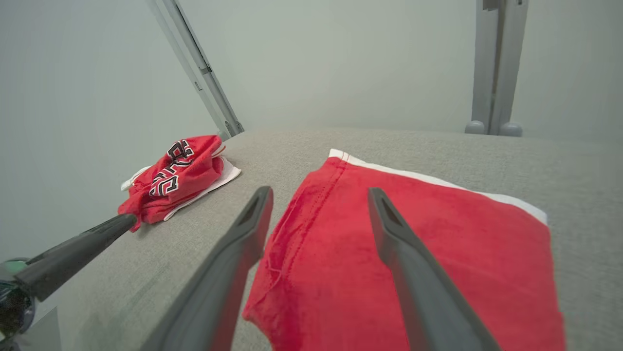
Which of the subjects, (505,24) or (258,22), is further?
(258,22)

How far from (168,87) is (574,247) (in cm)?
105.6

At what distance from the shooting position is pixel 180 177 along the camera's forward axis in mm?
336

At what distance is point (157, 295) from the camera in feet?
0.818

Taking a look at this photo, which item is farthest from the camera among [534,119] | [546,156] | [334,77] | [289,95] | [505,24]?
[289,95]

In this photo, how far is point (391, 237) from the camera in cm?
7.9

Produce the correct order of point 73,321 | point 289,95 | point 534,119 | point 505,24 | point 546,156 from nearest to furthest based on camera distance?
1. point 546,156
2. point 73,321
3. point 505,24
4. point 534,119
5. point 289,95

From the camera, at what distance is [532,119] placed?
480 millimetres

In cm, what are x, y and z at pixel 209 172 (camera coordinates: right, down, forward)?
(-15.6, -0.3, 36.7)

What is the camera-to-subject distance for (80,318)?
10.70 inches

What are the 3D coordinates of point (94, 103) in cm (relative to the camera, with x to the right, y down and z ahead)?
(-66.0, -21.5, 70.4)

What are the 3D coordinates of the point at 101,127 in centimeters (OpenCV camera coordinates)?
(-65.3, -14.6, 72.7)

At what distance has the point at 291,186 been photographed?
1.042 feet

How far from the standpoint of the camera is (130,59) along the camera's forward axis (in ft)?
2.494

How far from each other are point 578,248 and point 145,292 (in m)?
0.390

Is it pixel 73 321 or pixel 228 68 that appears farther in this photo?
pixel 228 68

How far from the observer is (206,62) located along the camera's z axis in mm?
970

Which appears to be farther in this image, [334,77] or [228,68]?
[228,68]

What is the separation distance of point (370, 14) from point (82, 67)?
0.813m

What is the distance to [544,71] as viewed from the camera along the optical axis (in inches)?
16.70

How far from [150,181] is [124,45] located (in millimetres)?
642

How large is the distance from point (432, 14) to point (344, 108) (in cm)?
32.0

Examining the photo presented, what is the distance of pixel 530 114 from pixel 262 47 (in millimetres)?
729
